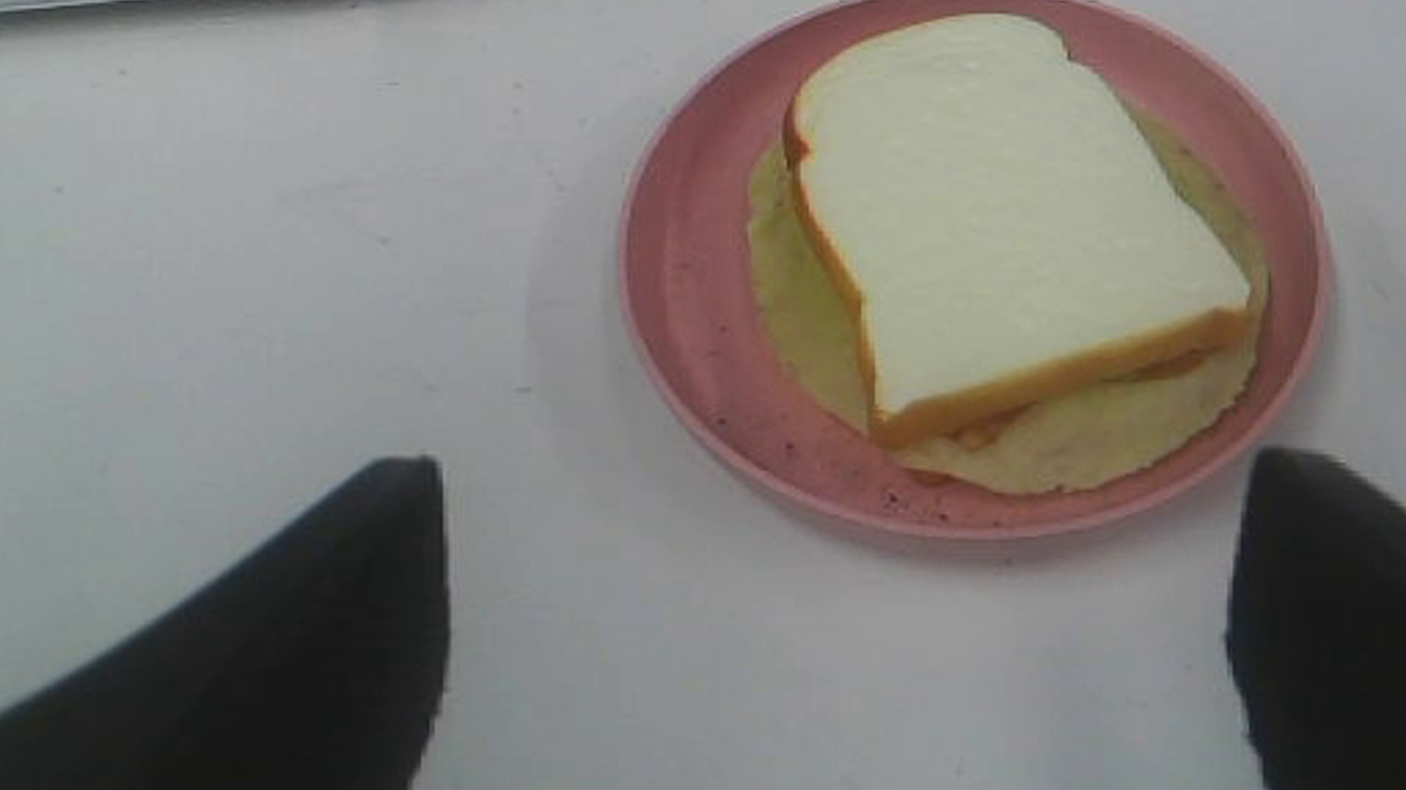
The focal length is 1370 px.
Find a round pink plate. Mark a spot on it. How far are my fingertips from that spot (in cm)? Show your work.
Where the fingertips would meet: at (841, 554), depth ~ 12.0 cm
Round pink plate: at (689, 298), depth ~ 42.5 cm
Forward = object depth - fingertip depth = 42.5 - 12.0 = 30.5 cm
Right of the fingertips ~ -4.7 cm
Down from the fingertips ~ 0.0 cm
Straight-line distance = sqrt(forward**2 + right**2 + down**2) = sqrt(30.5**2 + (-4.7)**2 + 0.0**2) = 30.9 cm
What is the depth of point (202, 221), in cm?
47.1
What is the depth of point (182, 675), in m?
0.081
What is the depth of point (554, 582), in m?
0.377
